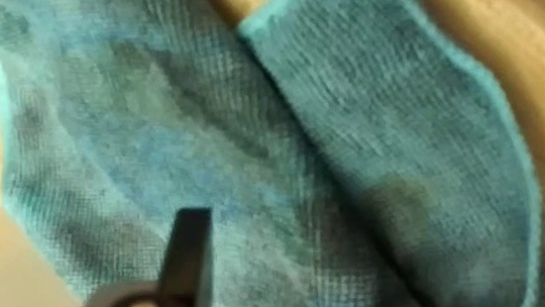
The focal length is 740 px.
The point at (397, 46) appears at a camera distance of 166 mm.
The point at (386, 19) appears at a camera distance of 163 mm.
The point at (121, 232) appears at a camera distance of 278 mm.
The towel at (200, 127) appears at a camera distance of 200 mm.
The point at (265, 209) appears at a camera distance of 198 mm.
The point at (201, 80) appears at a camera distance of 188 mm.
